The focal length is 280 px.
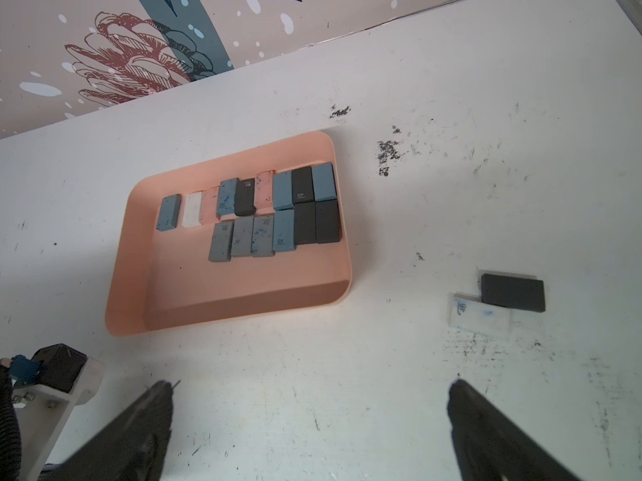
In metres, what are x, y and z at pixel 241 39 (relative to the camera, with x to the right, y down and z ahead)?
(-0.131, -0.308, 0.448)

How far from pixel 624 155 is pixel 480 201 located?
0.133 metres

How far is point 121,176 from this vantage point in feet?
1.405

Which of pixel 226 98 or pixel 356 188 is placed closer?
pixel 356 188

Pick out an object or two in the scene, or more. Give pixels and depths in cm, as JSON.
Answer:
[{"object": "box", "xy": [243, 284], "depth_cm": 31.3}]

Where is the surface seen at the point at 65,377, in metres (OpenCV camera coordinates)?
(-0.201, 0.100, 0.211)

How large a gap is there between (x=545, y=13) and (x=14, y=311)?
2.629 feet

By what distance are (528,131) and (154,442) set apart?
38.8 centimetres

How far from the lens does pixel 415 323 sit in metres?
0.263

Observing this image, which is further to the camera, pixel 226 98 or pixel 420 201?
pixel 226 98

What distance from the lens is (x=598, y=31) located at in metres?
0.329

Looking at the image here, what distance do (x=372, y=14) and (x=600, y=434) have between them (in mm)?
522

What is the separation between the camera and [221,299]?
313 millimetres

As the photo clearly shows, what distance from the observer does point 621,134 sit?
283 mm

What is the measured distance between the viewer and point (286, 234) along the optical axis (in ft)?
1.024

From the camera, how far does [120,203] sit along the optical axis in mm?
408

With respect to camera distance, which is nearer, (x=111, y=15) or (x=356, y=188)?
(x=356, y=188)

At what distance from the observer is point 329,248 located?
1.003ft
